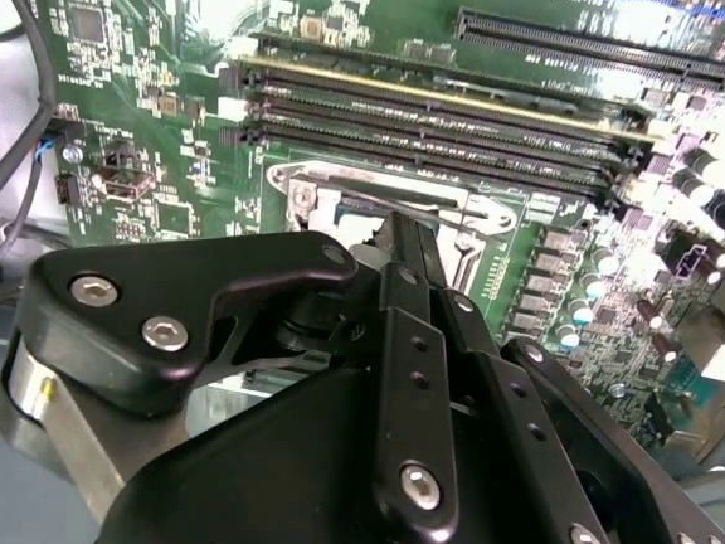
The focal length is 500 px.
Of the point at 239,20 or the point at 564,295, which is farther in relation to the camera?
the point at 564,295

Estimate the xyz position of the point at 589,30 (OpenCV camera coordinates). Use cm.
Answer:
(7.5, -8.0, 16.3)

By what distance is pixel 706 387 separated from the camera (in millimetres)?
223

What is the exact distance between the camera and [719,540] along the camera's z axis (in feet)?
0.26

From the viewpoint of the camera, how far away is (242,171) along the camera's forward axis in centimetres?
20.6

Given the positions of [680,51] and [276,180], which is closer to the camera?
[680,51]

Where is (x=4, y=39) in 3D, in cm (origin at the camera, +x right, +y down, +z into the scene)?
(-13.9, -9.0, 19.4)

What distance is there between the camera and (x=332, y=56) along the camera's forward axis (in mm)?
175

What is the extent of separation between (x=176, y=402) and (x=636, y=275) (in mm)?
200

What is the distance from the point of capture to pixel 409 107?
0.18 metres

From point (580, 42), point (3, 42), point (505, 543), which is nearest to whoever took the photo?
point (505, 543)

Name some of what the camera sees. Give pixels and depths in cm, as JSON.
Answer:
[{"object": "socket", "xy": [345, 192], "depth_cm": 19.9}, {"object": "green motherboard", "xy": [156, 91], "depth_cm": 19.1}]

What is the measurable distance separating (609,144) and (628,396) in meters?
0.14

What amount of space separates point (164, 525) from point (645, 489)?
0.08 metres

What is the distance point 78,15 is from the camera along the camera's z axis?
0.18 m

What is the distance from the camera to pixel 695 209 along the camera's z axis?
19.3 cm

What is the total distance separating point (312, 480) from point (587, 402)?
0.07 metres

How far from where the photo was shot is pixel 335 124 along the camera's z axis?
0.19 meters
